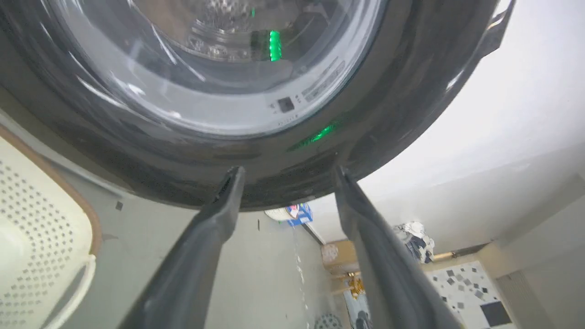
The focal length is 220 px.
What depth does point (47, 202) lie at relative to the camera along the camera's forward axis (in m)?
0.325

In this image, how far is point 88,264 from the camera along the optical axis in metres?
0.329

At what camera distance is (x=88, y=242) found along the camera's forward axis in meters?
0.345

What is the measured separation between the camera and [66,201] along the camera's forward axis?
1.067 ft

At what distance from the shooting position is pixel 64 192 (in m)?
0.318
